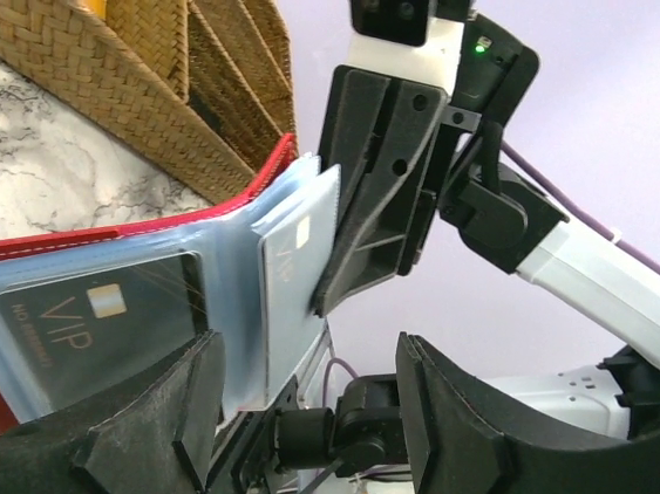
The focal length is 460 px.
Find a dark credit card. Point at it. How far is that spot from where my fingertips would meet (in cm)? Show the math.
Where the fingertips would meet: pixel (310, 344), depth ≈ 14.9 cm
Dark credit card: pixel (90, 330), depth ≈ 13.7 cm
Forward = object depth - fingertip depth = 13.7 - 14.9 = -1.2 cm
Right of the fingertips ≈ -6.5 cm
Down from the fingertips ≈ -0.6 cm
Distance = √(forward² + right² + down²) = √((-1.2)² + (-6.5)² + (-0.6)²) = 6.6 cm
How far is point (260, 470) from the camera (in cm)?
43.8
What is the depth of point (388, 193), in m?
0.22
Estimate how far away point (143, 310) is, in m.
0.14
